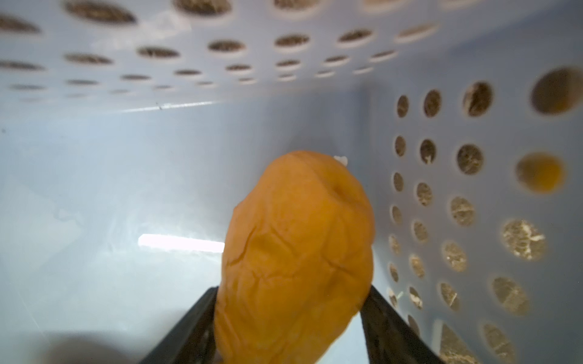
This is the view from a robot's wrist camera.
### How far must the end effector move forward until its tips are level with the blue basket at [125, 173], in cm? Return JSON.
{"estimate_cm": 2.6}

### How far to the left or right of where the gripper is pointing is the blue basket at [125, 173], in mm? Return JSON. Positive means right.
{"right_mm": -81}

